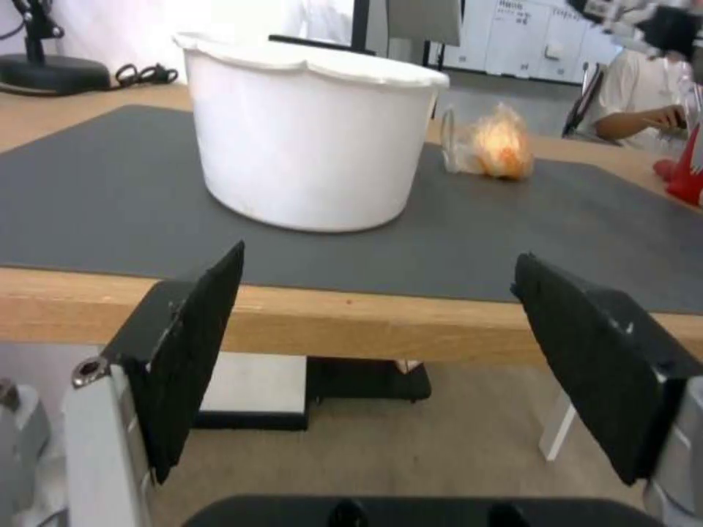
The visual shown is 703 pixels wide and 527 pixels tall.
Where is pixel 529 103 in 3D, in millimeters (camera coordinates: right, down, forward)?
(1562, -1056, 3092)

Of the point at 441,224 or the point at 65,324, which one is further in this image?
the point at 441,224

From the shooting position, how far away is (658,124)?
1.546 meters

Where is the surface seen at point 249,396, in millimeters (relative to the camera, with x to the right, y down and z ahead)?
(-317, 309, 1108)

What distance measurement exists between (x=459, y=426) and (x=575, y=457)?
0.391m

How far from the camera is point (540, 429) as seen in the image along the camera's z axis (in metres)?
1.265

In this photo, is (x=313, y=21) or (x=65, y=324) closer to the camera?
(x=65, y=324)

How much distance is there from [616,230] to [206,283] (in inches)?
17.42

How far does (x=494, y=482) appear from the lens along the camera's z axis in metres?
1.086

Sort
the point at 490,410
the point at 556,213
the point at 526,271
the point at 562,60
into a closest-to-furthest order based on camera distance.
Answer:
the point at 526,271
the point at 556,213
the point at 490,410
the point at 562,60

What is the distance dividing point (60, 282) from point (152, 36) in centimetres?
68.3

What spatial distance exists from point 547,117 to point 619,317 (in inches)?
142.88

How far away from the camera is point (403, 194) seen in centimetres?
32.6

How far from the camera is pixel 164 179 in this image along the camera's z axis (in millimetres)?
335

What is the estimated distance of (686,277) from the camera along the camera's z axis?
0.314 meters

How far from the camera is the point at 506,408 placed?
1323mm

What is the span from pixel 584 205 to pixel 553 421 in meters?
0.909

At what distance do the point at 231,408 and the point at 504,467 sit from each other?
884 millimetres

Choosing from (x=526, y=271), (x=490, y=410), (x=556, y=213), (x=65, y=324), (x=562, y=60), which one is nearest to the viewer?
(x=526, y=271)

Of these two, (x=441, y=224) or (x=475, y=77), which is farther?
(x=475, y=77)

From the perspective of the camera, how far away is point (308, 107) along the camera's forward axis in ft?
0.781

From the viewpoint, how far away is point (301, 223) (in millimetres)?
283

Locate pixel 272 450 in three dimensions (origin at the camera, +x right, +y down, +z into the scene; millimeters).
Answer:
(-239, 426, 1082)
